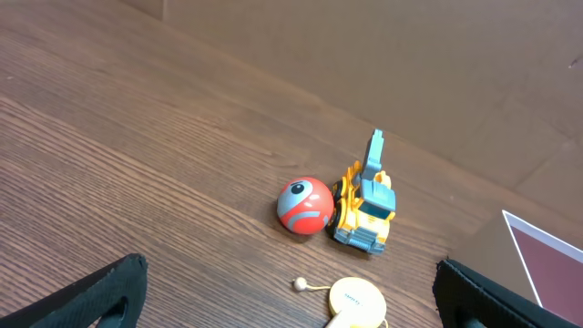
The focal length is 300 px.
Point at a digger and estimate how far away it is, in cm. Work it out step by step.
Location: (363, 194)
Edges: (357, 247), (371, 137)
Size in pixels = √((371 - 357)² + (247 - 137)²) = 111 px
Actual size ≈ 12.3 cm
Depth = focal length × actual size / size in pixels = 300 × 12.3 / 111 = 33.2 cm
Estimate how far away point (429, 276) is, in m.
0.34
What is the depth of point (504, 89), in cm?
51.0
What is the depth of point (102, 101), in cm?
35.8
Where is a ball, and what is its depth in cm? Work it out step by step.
Location: (304, 199)
Edges: (293, 232), (316, 179)
Size in pixels = √((316 - 293)² + (232 - 179)²) = 58 px
Actual size ≈ 5.7 cm
Depth = focal length × actual size / size in pixels = 300 × 5.7 / 58 = 29.5 cm
